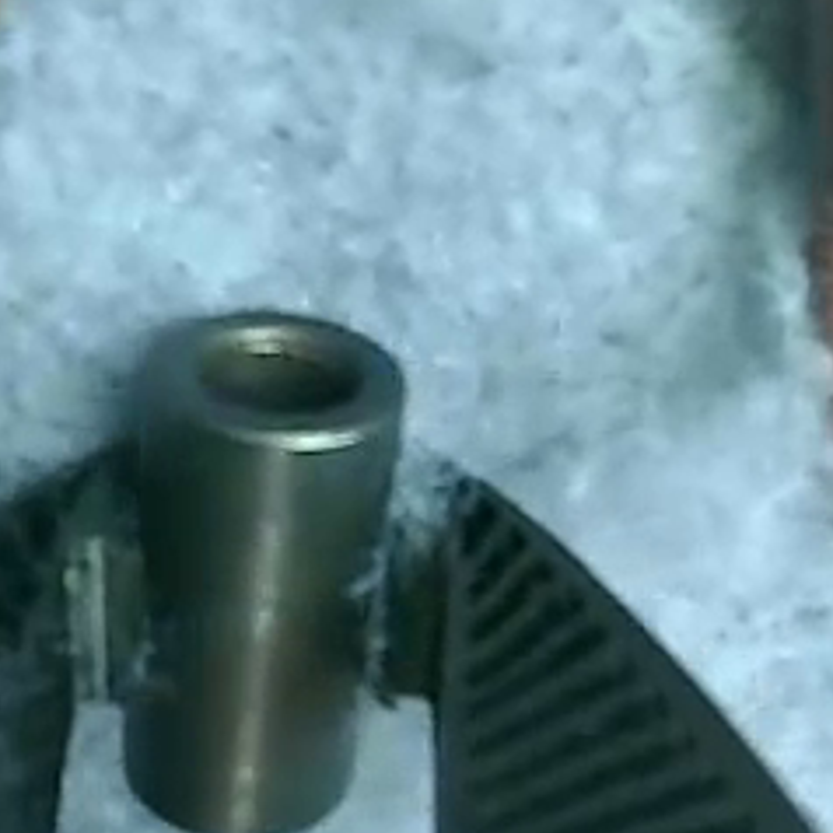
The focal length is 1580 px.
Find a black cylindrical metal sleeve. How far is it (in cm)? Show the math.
Location: (264, 453)
Opposite edges: (146, 561), (375, 593)
Span in the image = √((375 − 146)² + (593 − 561)²) = 231 px
True span ≈ 1.6 cm
Distance from the camera = focal length × true span / span in the image = 1580 × 1.6 / 231 = 10.9 cm
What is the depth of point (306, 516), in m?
0.103
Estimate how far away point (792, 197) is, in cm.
10.9
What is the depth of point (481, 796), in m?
0.091
